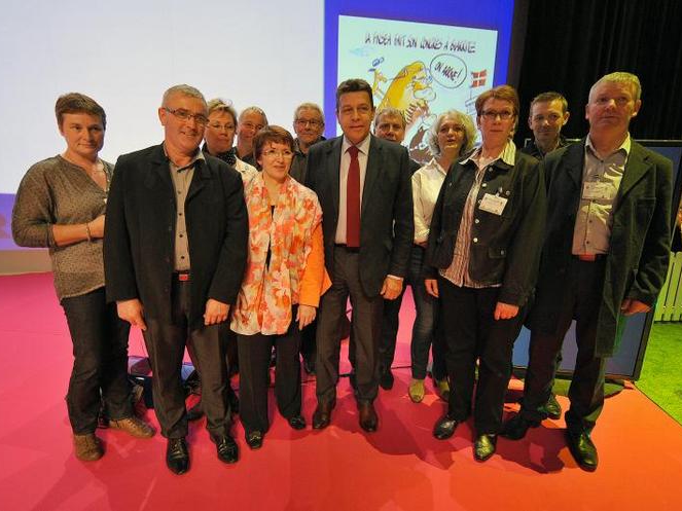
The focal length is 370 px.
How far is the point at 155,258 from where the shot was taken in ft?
5.19

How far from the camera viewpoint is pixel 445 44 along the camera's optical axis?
4.48 m

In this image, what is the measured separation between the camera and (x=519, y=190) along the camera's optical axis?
171 cm

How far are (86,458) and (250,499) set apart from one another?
0.90 meters

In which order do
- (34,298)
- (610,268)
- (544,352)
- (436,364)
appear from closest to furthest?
(610,268) < (544,352) < (436,364) < (34,298)

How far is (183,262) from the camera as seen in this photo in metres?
1.66

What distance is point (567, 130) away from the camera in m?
5.02

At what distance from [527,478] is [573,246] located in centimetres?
118

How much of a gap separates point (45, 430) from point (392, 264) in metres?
2.19

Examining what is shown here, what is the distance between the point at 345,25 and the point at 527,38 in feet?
7.48

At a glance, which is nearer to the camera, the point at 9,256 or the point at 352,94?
the point at 352,94

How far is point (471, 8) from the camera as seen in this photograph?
4.49 m

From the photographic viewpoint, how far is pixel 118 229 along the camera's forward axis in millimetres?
1580

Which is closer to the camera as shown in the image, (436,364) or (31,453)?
(31,453)

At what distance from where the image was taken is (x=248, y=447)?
2.01 m

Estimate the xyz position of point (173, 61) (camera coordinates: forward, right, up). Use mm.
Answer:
(4181, -1900, 2201)

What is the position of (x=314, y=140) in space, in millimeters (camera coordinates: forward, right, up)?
(2714, -197, 845)

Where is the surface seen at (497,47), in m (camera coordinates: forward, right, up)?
(4.67, 1.97, 2.61)

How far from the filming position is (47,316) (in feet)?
12.2

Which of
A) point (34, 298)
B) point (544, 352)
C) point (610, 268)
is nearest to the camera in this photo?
point (610, 268)

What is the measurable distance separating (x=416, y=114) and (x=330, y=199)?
127 inches

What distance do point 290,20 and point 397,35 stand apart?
1.25 meters

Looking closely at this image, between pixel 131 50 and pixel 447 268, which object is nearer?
pixel 447 268
